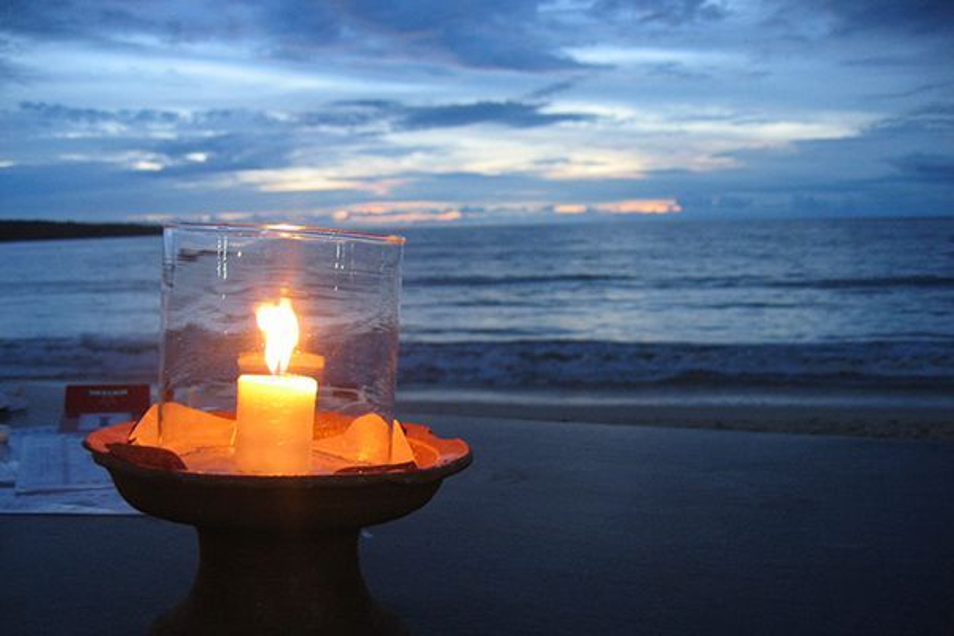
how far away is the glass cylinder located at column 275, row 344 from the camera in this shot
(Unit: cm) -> Estimated at 88.5 centimetres.
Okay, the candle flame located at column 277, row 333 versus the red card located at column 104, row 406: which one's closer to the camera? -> Pretty sure it's the candle flame.
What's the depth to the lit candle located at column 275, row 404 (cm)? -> About 84.4 centimetres from the camera.
